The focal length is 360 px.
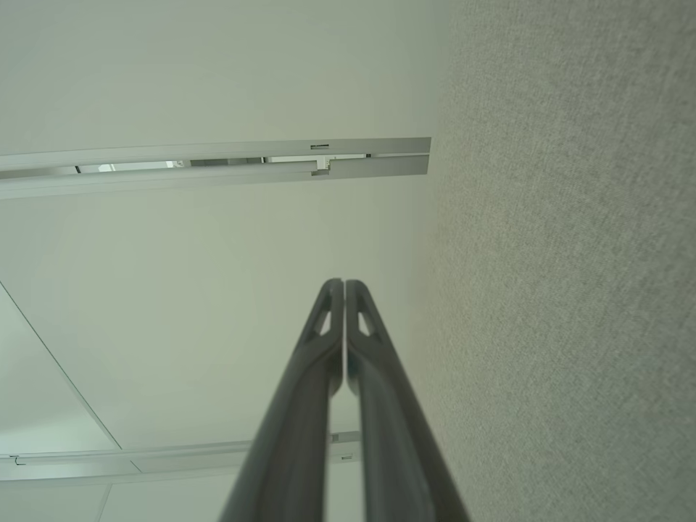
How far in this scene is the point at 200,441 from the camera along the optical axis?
1.237m

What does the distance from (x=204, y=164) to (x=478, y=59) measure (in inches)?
22.87

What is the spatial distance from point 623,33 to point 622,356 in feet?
0.438

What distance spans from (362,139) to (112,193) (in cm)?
52.0

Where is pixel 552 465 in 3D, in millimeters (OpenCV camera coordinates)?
(116, 117, 205)

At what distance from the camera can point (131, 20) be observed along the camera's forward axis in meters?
0.549

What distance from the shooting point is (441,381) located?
375 mm

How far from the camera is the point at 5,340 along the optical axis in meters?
0.885

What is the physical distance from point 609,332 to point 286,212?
0.670 metres

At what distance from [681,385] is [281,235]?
729mm

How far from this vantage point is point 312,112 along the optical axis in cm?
65.6

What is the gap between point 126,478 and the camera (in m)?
1.233

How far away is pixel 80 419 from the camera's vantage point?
1.096m

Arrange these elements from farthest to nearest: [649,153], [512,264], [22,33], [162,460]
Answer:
1. [162,460]
2. [22,33]
3. [512,264]
4. [649,153]

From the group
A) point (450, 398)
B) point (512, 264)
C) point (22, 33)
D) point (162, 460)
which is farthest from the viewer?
point (162, 460)

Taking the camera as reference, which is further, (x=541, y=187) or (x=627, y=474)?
(x=541, y=187)

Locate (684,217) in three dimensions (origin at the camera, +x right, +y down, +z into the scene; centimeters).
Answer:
(11.8, -1.5, 12.7)

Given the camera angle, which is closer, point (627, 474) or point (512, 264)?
point (627, 474)

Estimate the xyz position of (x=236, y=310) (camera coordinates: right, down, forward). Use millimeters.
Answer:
(-287, 129, 912)

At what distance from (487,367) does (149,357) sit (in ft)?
3.251

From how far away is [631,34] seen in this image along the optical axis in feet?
0.459

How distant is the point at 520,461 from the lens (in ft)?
0.768

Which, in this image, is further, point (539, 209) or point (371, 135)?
point (371, 135)
